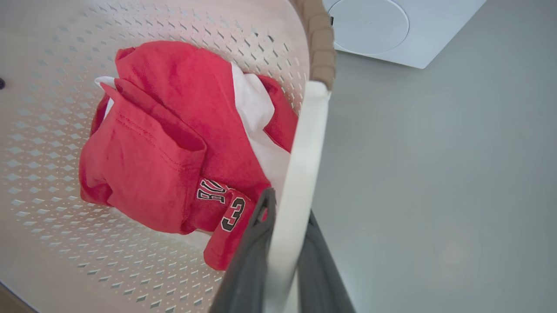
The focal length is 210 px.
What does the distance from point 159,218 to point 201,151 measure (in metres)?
0.07

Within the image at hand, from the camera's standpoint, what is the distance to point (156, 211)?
16.9 cm

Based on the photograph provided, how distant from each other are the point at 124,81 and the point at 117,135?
4.7 cm

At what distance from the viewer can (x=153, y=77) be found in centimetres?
17.2

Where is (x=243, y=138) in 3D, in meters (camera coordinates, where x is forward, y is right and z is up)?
(0.173, -0.028, 0.014)

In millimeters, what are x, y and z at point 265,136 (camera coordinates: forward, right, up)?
(180, -10, 17)

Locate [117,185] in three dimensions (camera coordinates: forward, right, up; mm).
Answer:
(169, -129, -23)

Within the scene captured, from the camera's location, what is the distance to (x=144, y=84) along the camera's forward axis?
6.83 inches

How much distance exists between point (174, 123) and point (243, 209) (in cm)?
9.0

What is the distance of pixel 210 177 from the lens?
0.18 metres

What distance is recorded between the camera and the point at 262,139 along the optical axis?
177mm

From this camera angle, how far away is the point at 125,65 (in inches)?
6.71

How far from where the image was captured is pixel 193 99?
6.87 inches

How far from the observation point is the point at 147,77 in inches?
6.81

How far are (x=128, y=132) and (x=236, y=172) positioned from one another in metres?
0.09

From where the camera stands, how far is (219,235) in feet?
0.58
